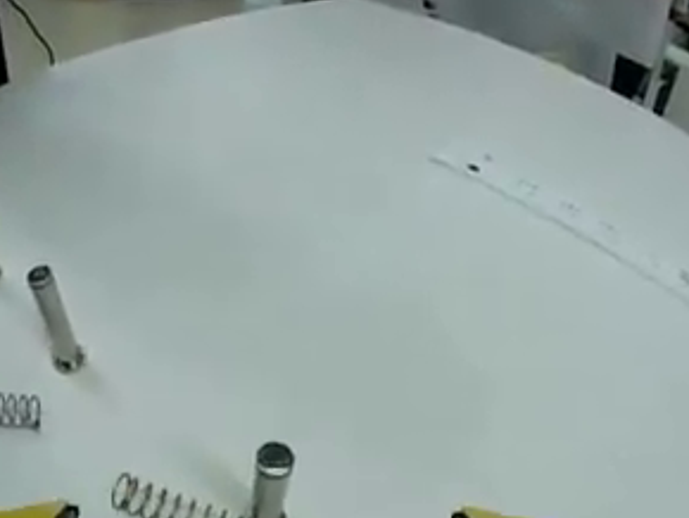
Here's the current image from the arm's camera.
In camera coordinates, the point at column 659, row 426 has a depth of 9.8 inches.
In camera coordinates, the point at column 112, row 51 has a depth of 22.7 inches.
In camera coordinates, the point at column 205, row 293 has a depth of 10.6 inches.
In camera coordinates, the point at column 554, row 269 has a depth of 13.6 inches.
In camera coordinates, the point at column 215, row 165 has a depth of 14.7 inches.
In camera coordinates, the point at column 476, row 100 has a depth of 23.1 inches.
